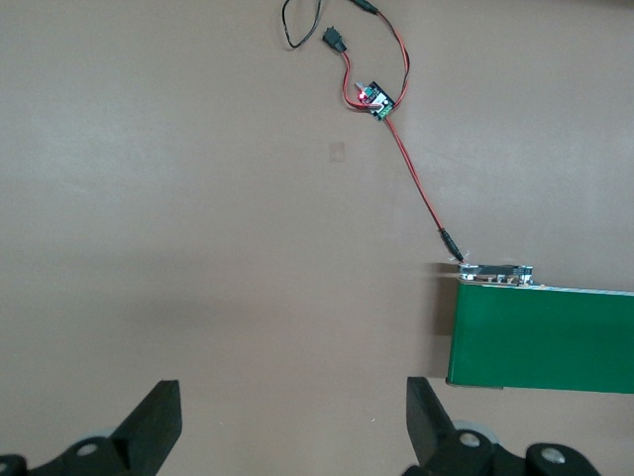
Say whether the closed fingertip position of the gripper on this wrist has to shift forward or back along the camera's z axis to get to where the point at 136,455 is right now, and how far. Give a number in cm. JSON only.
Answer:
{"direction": "back", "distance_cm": 4.9}

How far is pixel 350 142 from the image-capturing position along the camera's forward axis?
0.584 meters

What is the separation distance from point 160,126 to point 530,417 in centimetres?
75.9

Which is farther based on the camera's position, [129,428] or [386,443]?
[386,443]

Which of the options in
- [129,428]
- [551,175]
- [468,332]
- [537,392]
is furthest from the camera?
[537,392]

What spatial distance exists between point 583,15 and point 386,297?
51.6 cm

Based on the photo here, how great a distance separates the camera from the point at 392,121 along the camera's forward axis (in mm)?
582

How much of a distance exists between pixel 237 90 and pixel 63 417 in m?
0.594

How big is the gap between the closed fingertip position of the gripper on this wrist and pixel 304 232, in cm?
44.1

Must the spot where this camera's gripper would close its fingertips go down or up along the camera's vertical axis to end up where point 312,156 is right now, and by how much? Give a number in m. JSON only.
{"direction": "up", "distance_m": 0.193}

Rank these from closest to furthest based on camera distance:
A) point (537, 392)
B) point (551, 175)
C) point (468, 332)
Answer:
point (468, 332)
point (551, 175)
point (537, 392)

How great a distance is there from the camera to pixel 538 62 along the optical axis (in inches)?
22.68

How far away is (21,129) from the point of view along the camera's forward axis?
571 millimetres

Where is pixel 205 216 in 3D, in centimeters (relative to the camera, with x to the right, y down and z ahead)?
(-17.7, -3.9, 59.2)

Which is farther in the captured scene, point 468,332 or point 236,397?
point 236,397

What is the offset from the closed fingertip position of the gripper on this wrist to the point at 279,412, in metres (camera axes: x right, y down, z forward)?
(-0.056, 0.217, 0.465)

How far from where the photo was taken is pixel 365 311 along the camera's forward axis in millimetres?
614

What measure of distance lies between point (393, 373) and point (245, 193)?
374 mm

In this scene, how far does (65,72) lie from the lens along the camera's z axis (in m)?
0.564

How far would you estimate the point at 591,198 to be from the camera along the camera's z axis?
60.0 cm

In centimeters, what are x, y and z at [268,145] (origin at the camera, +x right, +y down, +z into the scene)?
(-7.8, -14.7, 58.2)

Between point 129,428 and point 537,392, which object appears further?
point 537,392

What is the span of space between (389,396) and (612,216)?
45.8 cm

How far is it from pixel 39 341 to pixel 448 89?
75.2 cm

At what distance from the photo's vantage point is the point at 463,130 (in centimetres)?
58.5

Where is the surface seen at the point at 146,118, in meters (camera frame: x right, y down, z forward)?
(-0.262, -0.186, 0.574)

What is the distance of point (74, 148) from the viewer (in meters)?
0.576
